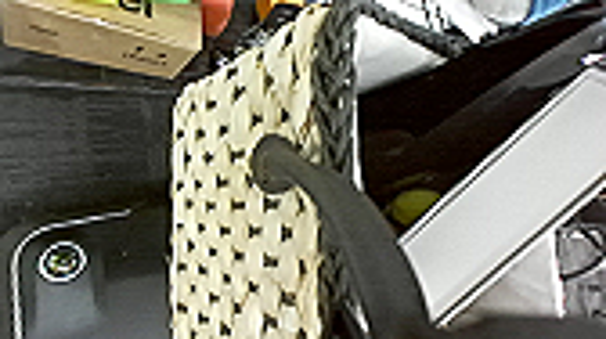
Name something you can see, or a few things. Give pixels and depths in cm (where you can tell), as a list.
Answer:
- dark loop handle (297,182)
- basket (236,225)
- floor (81,117): 73.7 cm
- cardboard box (110,30): 49.0 cm

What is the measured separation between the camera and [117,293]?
0.489 meters

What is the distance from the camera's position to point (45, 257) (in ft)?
1.458

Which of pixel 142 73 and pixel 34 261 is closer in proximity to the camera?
pixel 34 261

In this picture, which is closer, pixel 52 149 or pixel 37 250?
pixel 37 250

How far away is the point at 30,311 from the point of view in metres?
0.422

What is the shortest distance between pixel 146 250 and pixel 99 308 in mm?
102

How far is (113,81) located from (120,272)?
360 millimetres

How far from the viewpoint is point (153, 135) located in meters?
0.838

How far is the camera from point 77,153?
72.2 centimetres

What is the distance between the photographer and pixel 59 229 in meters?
0.466

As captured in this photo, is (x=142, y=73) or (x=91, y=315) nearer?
(x=91, y=315)

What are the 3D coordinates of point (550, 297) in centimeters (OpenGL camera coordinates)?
(25.9, -12.3, -33.1)

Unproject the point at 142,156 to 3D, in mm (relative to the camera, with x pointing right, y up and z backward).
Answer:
(-393, 55, -812)

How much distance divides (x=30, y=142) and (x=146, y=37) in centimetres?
38.2

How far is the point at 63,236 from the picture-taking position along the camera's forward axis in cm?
46.7

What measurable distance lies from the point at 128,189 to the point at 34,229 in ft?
1.089

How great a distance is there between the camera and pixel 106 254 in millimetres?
495
